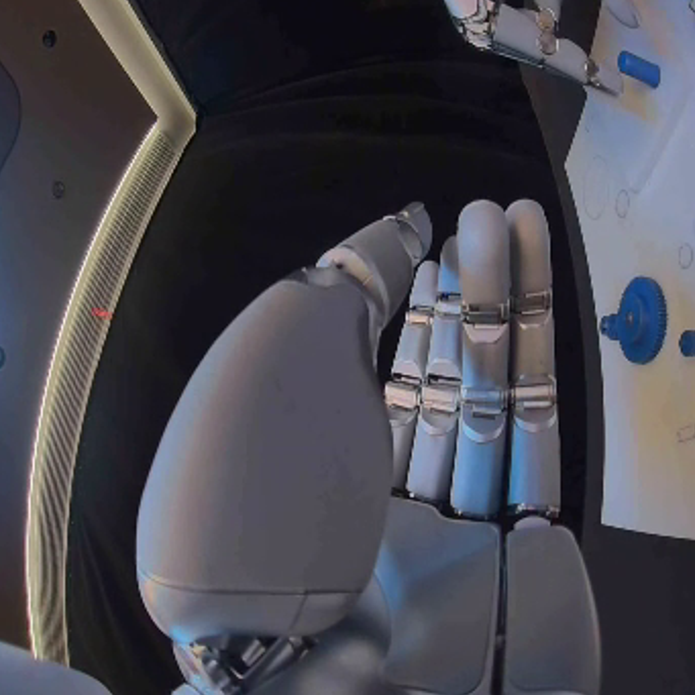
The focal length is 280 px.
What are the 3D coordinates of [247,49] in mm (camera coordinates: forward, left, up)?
(1038, 523, 1221)

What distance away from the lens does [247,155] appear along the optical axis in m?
1.01

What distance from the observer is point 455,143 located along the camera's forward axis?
68.9cm

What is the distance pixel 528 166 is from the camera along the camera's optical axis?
59.9 centimetres

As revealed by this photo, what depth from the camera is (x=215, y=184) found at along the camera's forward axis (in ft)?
3.41

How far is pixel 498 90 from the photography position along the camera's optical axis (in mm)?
696

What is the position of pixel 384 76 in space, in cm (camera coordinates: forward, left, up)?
(87.3, -14.2, 85.4)

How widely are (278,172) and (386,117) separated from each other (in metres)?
0.41

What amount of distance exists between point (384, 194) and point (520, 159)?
40.9 centimetres

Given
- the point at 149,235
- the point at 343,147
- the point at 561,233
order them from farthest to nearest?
the point at 149,235 > the point at 343,147 > the point at 561,233

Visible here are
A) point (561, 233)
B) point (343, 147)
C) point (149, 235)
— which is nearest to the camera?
point (561, 233)

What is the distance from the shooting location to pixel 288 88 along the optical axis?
3.519 ft

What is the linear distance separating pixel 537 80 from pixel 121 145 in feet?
5.80

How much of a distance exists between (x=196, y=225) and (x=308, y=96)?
65.0 centimetres

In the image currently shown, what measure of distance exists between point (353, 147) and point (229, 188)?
1.739 feet

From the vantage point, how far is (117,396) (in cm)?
89.7

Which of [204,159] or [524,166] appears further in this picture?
[204,159]

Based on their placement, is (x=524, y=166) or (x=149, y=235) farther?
(x=149, y=235)

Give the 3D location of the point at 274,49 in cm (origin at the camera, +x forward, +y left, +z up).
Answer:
(101.1, 36.6, 116.1)

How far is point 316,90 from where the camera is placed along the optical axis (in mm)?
982

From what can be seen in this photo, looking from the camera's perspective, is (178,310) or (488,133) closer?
(488,133)

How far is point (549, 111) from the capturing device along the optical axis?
1.142 feet

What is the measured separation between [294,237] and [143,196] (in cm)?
107.6
